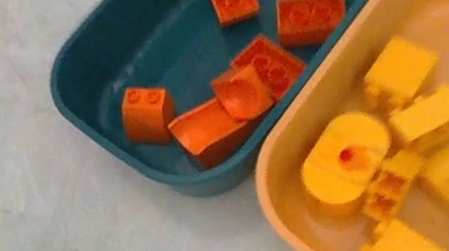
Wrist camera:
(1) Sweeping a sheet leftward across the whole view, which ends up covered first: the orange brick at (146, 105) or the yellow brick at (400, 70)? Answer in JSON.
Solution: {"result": "the yellow brick"}
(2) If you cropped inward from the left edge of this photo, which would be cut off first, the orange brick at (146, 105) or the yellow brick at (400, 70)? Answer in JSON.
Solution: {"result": "the orange brick"}
